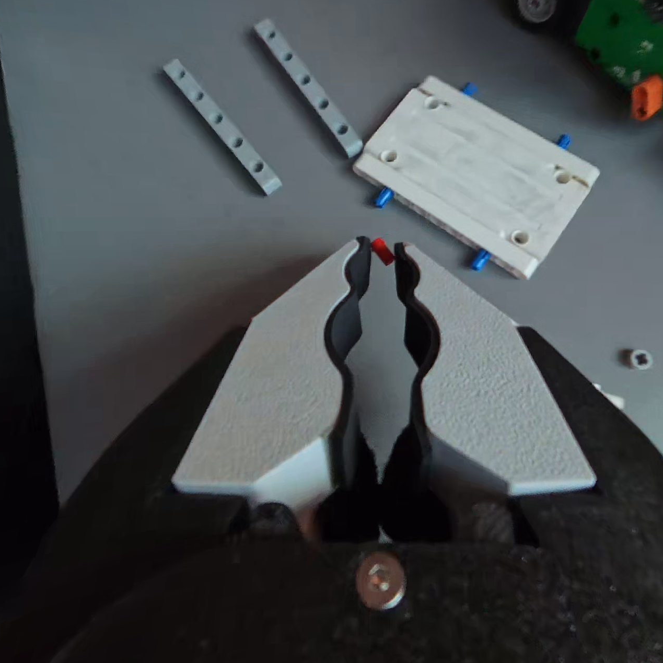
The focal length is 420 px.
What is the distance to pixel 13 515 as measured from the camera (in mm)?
178

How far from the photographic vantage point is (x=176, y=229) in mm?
191

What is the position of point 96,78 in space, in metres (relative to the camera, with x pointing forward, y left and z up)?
(0.213, 0.113, 0.126)

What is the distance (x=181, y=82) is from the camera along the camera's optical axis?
0.195m

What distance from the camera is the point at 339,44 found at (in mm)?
193

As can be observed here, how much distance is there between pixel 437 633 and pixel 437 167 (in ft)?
0.526

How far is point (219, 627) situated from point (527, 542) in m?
0.041

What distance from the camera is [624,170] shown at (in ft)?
0.519

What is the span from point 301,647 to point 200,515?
0.95 inches

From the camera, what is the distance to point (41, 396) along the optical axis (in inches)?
7.54

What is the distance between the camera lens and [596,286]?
15.4cm

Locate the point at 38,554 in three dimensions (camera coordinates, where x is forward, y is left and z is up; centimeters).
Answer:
(6.6, 3.8, -2.9)

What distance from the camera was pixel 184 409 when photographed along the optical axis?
0.269ft

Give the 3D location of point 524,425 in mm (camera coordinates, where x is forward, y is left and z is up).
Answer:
(71, -34, -16)

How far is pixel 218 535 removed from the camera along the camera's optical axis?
0.064 metres
